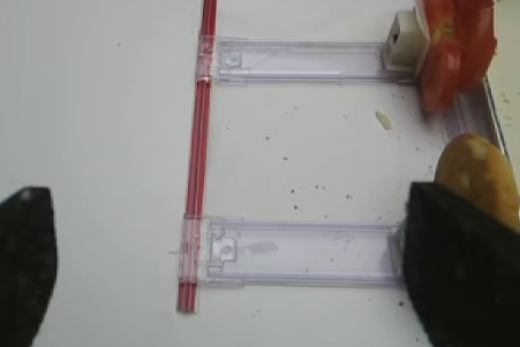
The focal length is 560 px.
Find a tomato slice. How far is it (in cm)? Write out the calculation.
Location: (439, 73)
Endpoints: (434, 112), (445, 39)
Size in pixels = √((445 - 434)² + (112 - 39)²) = 74 px
True size ≈ 4.6 cm
Distance = focal length · true size / size in pixels = 560 · 4.6 / 74 = 34.8 cm
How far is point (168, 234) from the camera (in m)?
0.339
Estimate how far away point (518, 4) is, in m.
0.427
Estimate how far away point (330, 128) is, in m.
0.376
